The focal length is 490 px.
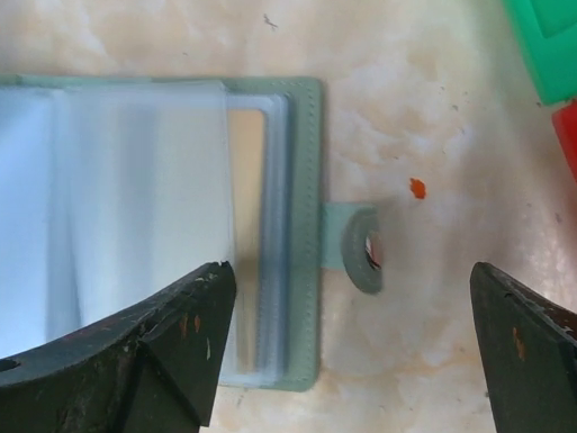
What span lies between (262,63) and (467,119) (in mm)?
70

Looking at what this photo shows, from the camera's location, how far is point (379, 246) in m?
0.158

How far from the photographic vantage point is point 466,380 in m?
0.154

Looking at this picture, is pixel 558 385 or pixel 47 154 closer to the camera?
pixel 558 385

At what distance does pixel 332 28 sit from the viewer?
15.8 centimetres

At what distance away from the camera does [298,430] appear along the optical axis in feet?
0.558

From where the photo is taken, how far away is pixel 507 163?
0.145 meters

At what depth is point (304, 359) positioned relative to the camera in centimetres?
16.8

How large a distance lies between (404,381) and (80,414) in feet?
0.368

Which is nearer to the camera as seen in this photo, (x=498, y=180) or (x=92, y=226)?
(x=498, y=180)

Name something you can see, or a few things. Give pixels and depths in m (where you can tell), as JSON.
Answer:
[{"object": "tan card", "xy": [246, 204], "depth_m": 0.169}, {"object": "clear sleeve", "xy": [143, 192]}]

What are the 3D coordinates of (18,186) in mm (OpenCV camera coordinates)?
(-86, -10, 171)

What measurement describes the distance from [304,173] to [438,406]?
3.52 inches

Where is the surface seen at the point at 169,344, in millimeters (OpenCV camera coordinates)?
(-24, 26, 104)

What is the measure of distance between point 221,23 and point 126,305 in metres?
0.100

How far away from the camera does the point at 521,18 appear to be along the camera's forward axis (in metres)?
0.113

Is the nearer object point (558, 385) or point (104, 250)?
point (558, 385)

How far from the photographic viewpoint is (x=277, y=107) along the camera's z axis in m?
0.164
